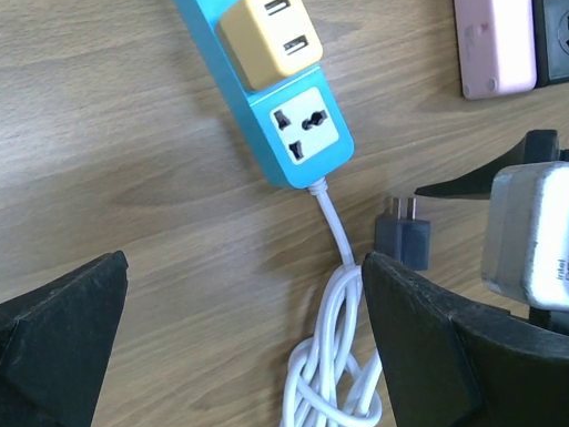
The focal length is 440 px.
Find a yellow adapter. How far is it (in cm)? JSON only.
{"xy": [270, 30], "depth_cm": 18.3}
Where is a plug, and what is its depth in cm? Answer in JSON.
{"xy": [403, 239], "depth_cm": 28.3}
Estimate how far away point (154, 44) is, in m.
0.238
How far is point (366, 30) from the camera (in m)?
0.287
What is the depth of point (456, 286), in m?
0.339
